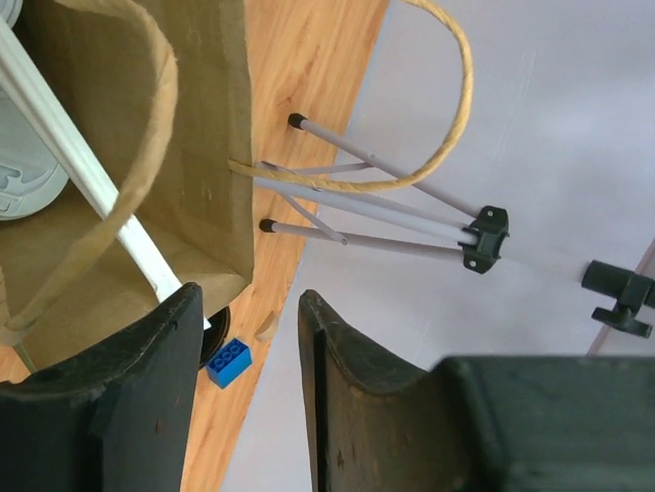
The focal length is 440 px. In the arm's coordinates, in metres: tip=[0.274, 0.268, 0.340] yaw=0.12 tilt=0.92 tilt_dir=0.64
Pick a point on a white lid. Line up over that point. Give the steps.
White lid: pixel (10, 174)
Spot straight below the gripper: (6, 173)
Offset right in the image ≈ 0.002 m
Offset up in the image ≈ -0.001 m
Image right, in the arm's axes = (cos(yaw), sin(yaw)) = (cos(0.12), sin(0.12)) = (0.993, 0.120)
Image up, in the arm's axes = (-sin(yaw), cos(yaw)) = (-0.120, 0.993)
Move = offset right · image right + offset up · image up = 0.002 · (0.993, 0.120) + (-0.001) · (-0.120, 0.993) = (0.002, -0.001) m
New position = tip + move = (0.274, 0.268) + (0.002, -0.001) = (0.276, 0.267) m
Length of the move = √(0.002² + (-0.001)²) = 0.002 m
Lined up to begin with (within 0.02 m)? 0.002 < 0.02, so yes
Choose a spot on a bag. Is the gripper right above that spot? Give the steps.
Bag: pixel (85, 46)
Spot straight below the gripper: (6, 173)
Offset right in the image ≈ 0.047 m
Offset up in the image ≈ 0.072 m
Image right, in the arm's axes = (cos(yaw), sin(yaw)) = (cos(0.12), sin(0.12)) = (0.993, 0.120)
Image up, in the arm's axes = (-sin(yaw), cos(yaw)) = (-0.120, 0.993)
Move = offset right · image right + offset up · image up = 0.047 · (0.993, 0.120) + 0.072 · (-0.120, 0.993) = (0.038, 0.077) m
New position = tip + move = (0.274, 0.268) + (0.038, 0.077) = (0.312, 0.345) m
Length of the move = √(0.038² + 0.077²) = 0.086 m
Lined up (within 0.02 m)? 0.086 ≥ 0.02, so no
